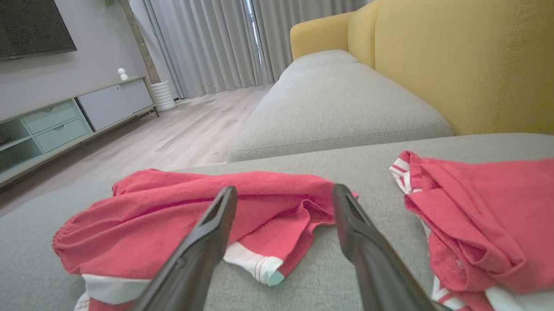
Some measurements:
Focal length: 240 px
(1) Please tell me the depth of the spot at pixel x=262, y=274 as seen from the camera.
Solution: 6.8 inches
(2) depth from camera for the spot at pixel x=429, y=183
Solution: 8.5 inches
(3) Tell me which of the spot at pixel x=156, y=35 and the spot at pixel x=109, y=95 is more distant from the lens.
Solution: the spot at pixel x=156, y=35
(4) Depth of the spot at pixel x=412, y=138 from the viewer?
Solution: 20.3 inches
